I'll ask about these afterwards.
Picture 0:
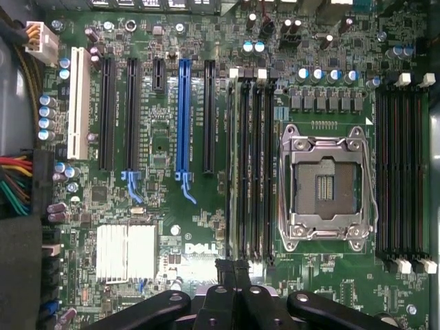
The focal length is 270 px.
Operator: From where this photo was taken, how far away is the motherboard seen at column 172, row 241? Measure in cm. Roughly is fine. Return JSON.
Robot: {"answer_cm": 22}
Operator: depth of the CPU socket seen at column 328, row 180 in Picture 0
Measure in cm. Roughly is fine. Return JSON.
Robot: {"answer_cm": 23}
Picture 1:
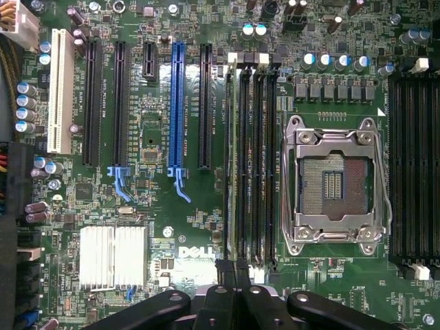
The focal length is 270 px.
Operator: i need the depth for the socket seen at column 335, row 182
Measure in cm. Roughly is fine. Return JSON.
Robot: {"answer_cm": 20}
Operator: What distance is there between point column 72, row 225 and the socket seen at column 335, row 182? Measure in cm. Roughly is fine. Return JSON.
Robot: {"answer_cm": 20}
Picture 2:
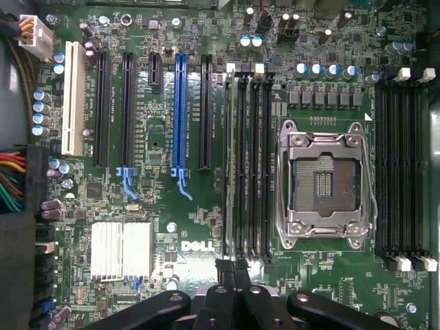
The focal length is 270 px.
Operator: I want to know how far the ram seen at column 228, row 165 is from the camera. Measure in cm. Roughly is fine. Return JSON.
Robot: {"answer_cm": 22}
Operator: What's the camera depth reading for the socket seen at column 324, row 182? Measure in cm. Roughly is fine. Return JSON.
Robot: {"answer_cm": 22}
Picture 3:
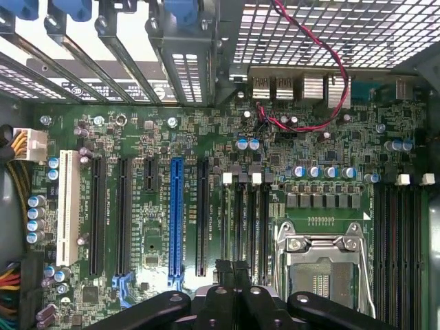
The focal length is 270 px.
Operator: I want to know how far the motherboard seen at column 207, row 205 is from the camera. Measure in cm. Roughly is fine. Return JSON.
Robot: {"answer_cm": 22}
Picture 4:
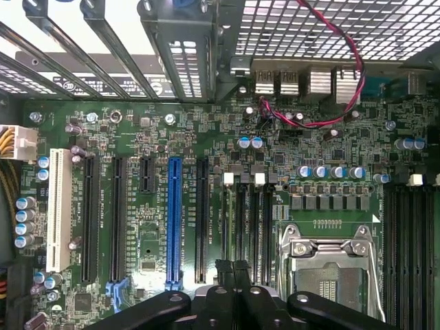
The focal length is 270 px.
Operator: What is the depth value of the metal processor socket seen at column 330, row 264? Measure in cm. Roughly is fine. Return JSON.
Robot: {"answer_cm": 21}
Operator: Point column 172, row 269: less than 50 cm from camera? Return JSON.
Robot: {"answer": true}
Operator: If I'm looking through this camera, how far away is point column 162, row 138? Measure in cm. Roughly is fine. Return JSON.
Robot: {"answer_cm": 21}
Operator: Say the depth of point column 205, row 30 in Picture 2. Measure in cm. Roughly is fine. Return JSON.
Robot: {"answer_cm": 23}
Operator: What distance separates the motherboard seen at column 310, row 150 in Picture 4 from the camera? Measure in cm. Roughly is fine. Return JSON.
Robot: {"answer_cm": 21}
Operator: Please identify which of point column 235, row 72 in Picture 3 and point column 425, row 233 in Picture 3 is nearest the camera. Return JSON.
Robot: {"answer": "point column 235, row 72 in Picture 3"}
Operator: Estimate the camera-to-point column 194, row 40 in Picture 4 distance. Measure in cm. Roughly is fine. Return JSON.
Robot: {"answer_cm": 11}
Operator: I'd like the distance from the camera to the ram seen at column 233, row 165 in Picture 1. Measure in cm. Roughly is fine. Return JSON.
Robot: {"answer_cm": 20}
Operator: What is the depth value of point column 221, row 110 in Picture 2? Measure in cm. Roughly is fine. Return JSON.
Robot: {"answer_cm": 22}
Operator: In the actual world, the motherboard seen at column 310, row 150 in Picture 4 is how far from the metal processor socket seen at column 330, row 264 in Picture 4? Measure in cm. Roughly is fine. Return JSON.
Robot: {"answer_cm": 9}
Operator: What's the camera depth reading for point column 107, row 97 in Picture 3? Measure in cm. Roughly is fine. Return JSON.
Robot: {"answer_cm": 20}
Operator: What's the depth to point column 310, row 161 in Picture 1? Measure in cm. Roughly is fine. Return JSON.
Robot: {"answer_cm": 20}
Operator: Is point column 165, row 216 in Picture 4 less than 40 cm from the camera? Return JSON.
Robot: {"answer": true}
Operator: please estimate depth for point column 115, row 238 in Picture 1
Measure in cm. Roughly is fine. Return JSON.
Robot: {"answer_cm": 19}
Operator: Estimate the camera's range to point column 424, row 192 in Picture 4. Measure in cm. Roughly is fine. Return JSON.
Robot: {"answer_cm": 21}
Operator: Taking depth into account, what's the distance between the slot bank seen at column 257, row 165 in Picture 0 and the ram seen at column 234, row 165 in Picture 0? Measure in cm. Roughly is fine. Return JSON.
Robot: {"answer_cm": 2}
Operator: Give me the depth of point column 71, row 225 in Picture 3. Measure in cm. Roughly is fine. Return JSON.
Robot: {"answer_cm": 21}
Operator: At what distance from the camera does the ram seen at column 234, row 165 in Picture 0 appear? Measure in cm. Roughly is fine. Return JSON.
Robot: {"answer_cm": 22}
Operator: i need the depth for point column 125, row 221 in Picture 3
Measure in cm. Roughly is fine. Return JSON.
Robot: {"answer_cm": 22}
